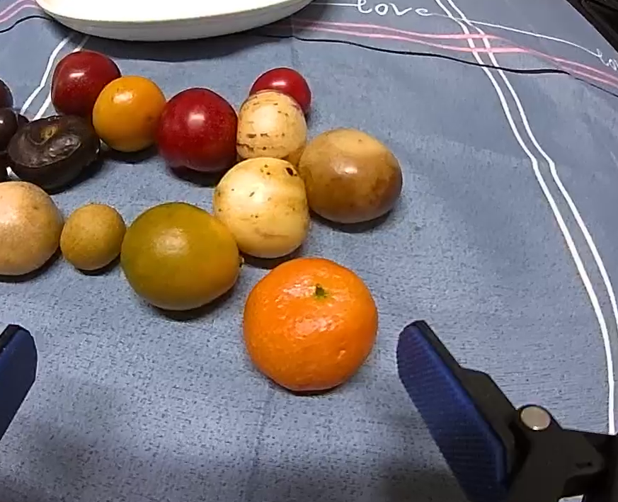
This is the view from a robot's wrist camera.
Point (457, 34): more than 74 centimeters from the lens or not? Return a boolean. False
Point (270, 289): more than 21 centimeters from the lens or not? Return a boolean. False
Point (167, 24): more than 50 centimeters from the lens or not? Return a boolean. False
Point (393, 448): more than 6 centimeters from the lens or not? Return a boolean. True
